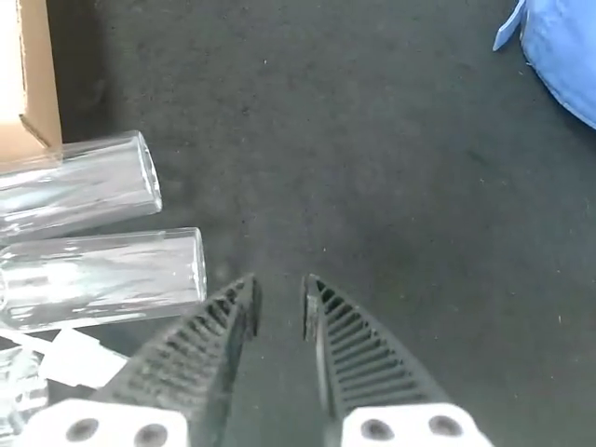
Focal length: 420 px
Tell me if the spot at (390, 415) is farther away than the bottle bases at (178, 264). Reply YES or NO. NO
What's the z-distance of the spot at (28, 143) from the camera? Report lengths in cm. 20.1 cm
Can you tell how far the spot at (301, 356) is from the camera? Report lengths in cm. 22.4 cm
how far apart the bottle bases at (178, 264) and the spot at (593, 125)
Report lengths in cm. 24.5 cm
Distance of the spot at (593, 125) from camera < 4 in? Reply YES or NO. NO
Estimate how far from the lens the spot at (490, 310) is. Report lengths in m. 0.239 m
